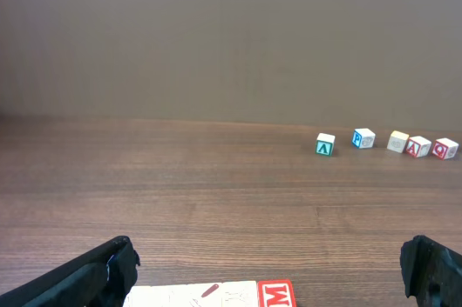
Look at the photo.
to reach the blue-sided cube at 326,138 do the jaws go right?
Yes.
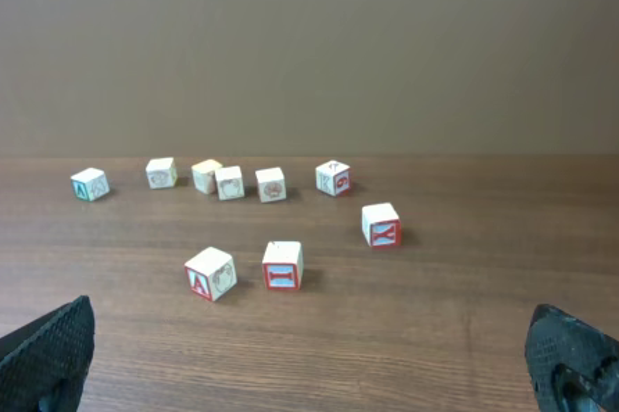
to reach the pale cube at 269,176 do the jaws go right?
No.
